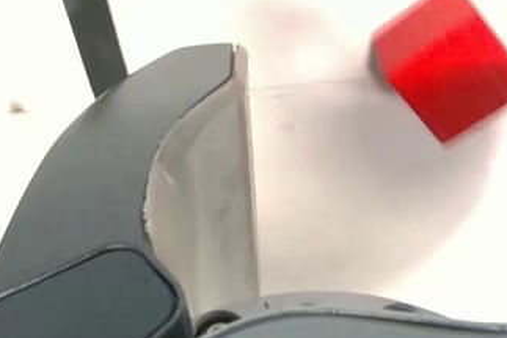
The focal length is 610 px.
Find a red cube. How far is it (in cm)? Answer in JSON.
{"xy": [451, 58], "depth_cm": 22.4}
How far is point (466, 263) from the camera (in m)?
0.32
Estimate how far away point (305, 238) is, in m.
0.32
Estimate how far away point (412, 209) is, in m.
0.30
